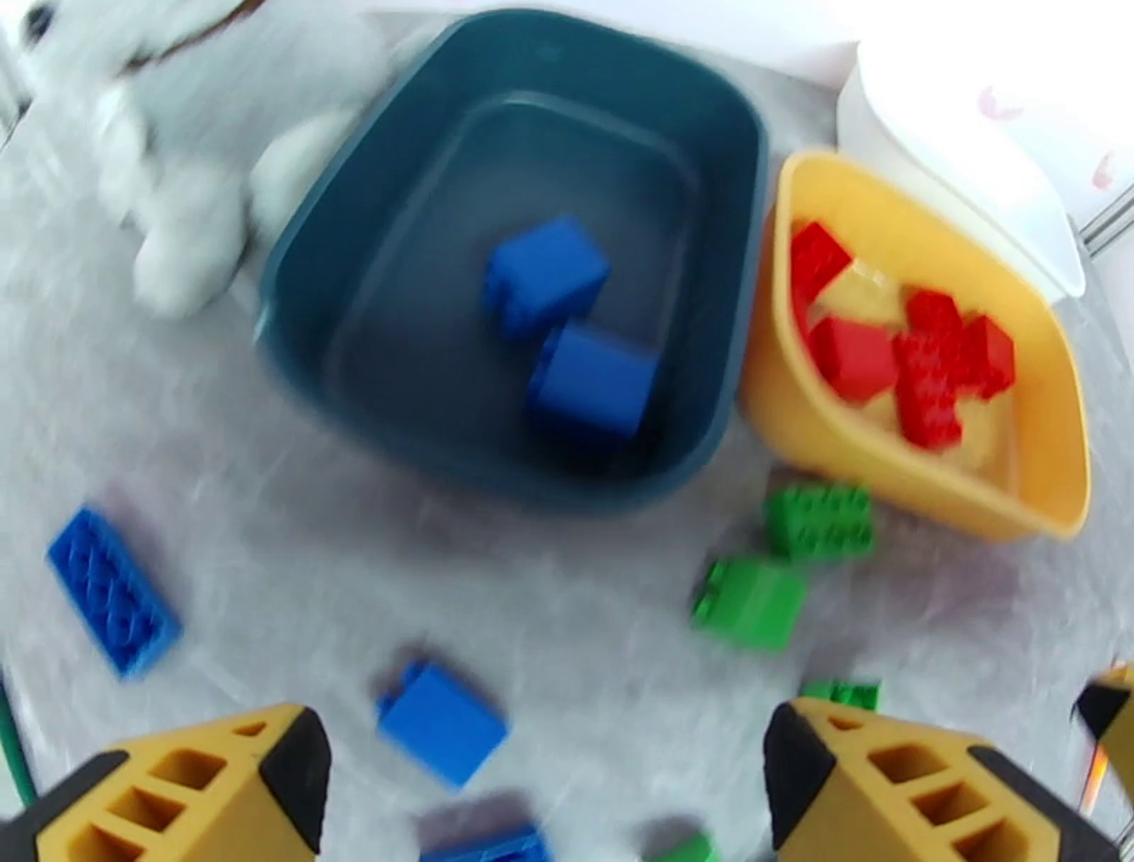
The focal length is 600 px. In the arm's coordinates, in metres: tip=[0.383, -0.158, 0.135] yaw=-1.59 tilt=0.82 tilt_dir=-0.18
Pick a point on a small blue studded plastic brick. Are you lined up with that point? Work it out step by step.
Small blue studded plastic brick: pixel (545, 277)
Spot straight below the gripper: (492, 684)
Gap right in the image ≈ 0.012 m
Gap up in the image ≈ 0.151 m
Image right, in the arm's axes = (cos(yaw), sin(yaw)) = (cos(-1.59), sin(-1.59)) = (-0.019, -1.000)
Image up, in the arm's axes = (-sin(yaw), cos(yaw)) = (1.000, -0.019)
Move = gap right × image right + gap up × image up = 0.012 × (-0.019, -1.000) + 0.151 × (1.000, -0.019) = (0.151, -0.015) m
Goal = tip + move = (0.383, -0.158) + (0.151, -0.015) = (0.534, -0.173) m
Length of the move = √(0.151² + (-0.015)²) = 0.152 m
Lined up (within 0.02 m)? 0.152 ≥ 0.02, so no
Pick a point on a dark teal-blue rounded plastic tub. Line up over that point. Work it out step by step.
Dark teal-blue rounded plastic tub: pixel (529, 118)
Spot straight below the gripper: (492, 684)
Gap right in the image ≈ 0.008 m
Gap up in the image ≈ 0.283 m
Image right, in the arm's axes = (cos(yaw), sin(yaw)) = (cos(-1.59), sin(-1.59)) = (-0.019, -1.000)
Image up, in the arm's axes = (-sin(yaw), cos(yaw)) = (1.000, -0.019)
Move = gap right × image right + gap up × image up = 0.008 × (-0.019, -1.000) + 0.283 × (1.000, -0.019) = (0.283, -0.013) m
Goal = tip + move = (0.383, -0.158) + (0.283, -0.013) = (0.666, -0.171) m
Length of the move = √(0.283² + (-0.013)²) = 0.283 m
Lined up to begin with (within 0.02 m)? 0.283 ≥ 0.02, so no
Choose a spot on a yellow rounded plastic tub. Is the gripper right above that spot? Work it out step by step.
Yellow rounded plastic tub: pixel (1018, 477)
Spot straight below the gripper: (492, 684)
Gap right in the image ≈ 0.322 m
Gap up in the image ≈ 0.090 m
Image right, in the arm's axes = (cos(yaw), sin(yaw)) = (cos(-1.59), sin(-1.59)) = (-0.019, -1.000)
Image up, in the arm's axes = (-sin(yaw), cos(yaw)) = (1.000, -0.019)
Move = gap right × image right + gap up × image up = 0.322 × (-0.019, -1.000) + 0.090 × (1.000, -0.019) = (0.084, -0.324) m
Goal = tip + move = (0.383, -0.158) + (0.084, -0.324) = (0.467, -0.482) m
Length of the move = √(0.084² + (-0.324)²) = 0.335 m
Lined up (within 0.02 m)? 0.335 ≥ 0.02, so no
